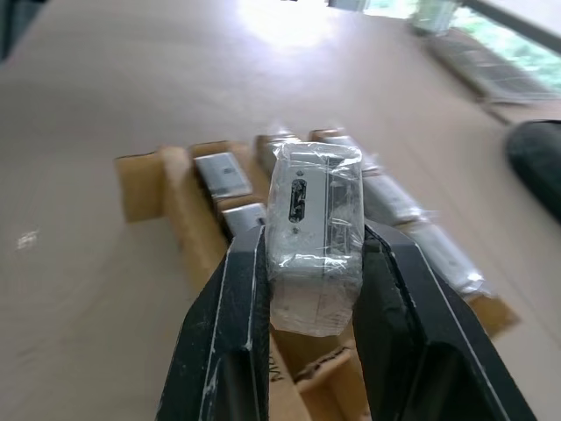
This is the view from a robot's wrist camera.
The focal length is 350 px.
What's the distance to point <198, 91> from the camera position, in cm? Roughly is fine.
35 centimeters.
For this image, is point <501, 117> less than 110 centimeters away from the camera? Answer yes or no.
Yes.
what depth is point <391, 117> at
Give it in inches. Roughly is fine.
15 inches.
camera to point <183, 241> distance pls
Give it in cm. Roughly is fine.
20 centimeters.
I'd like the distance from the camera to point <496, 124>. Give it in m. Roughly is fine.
0.42 meters.
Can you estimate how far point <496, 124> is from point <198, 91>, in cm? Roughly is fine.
36 centimeters.
